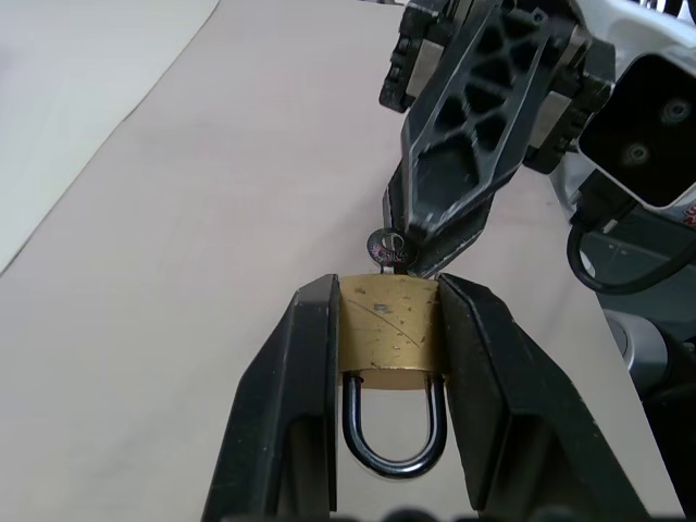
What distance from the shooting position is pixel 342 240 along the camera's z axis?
29.7 centimetres

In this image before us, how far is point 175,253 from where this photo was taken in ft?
0.910

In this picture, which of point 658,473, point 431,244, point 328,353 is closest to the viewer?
point 328,353

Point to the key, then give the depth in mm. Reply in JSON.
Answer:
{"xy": [388, 248], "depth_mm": 95}

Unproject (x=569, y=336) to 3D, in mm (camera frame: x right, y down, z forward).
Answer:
(133, 45, 257)

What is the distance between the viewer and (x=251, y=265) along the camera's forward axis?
27.5 centimetres

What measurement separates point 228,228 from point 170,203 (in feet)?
0.171

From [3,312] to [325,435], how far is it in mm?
259

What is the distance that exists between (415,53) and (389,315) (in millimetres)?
76

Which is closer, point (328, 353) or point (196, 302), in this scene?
point (328, 353)

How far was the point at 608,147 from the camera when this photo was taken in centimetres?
14.7

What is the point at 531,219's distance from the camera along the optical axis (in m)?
0.328

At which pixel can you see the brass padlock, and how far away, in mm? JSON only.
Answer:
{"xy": [390, 336], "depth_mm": 92}

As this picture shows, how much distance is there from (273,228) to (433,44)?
0.201 meters

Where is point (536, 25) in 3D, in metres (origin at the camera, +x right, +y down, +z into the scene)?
(0.047, -0.060, 0.107)

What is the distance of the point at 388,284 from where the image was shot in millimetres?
99

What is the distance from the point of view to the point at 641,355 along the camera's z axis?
352 millimetres

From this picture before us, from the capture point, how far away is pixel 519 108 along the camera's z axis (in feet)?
0.316

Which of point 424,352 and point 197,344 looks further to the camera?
point 197,344
